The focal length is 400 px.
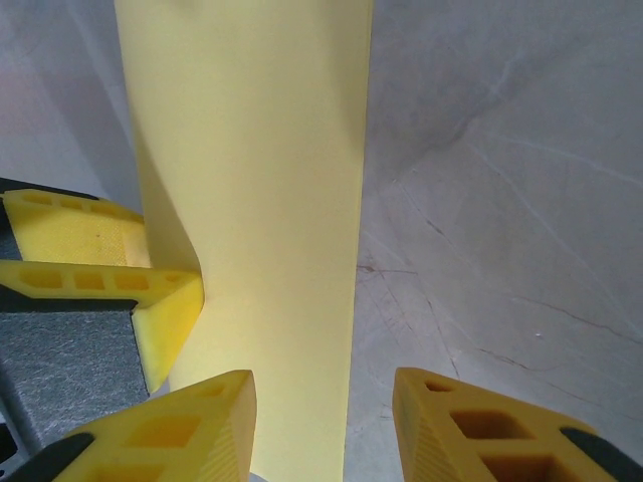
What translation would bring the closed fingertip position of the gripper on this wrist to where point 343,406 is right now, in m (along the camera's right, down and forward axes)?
(0.007, 0.021, 0.041)

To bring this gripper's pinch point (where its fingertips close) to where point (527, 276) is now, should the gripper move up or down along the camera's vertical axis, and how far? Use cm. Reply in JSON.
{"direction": "up", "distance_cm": 2.7}

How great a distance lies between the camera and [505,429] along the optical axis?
0.069 meters

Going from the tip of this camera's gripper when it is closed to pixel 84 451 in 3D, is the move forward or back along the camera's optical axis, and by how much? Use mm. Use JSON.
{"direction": "back", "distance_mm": 32}

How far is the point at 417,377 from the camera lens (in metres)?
0.083

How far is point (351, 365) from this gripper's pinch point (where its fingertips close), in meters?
0.036

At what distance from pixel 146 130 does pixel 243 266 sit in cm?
7.0

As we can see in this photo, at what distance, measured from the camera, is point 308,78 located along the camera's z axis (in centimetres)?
10.9

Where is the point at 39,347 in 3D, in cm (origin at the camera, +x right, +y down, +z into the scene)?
(-7.1, 2.7, 10.0)

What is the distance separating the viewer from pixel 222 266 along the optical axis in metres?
0.152

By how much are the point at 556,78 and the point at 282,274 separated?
0.094m

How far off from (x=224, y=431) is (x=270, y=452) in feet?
0.380

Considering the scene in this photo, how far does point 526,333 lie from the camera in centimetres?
9.0

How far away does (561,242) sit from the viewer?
0.267ft

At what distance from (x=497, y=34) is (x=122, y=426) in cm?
10.2

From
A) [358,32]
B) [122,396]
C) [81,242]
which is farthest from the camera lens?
[81,242]

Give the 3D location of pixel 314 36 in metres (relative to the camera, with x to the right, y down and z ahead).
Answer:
(-0.001, -0.055, 0.105)

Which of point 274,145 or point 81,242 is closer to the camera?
point 274,145

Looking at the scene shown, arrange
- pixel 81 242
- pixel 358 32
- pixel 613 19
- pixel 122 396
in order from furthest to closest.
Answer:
pixel 81 242 → pixel 122 396 → pixel 358 32 → pixel 613 19

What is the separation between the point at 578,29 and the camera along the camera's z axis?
0.071m

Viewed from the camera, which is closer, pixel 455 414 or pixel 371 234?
pixel 455 414

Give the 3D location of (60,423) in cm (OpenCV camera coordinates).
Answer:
(-7.3, 5.2, 11.1)

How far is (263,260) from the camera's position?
5.50 inches

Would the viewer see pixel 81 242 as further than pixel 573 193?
Yes

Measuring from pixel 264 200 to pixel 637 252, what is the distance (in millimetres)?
99

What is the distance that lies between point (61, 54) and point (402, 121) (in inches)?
7.50

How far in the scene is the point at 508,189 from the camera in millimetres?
85
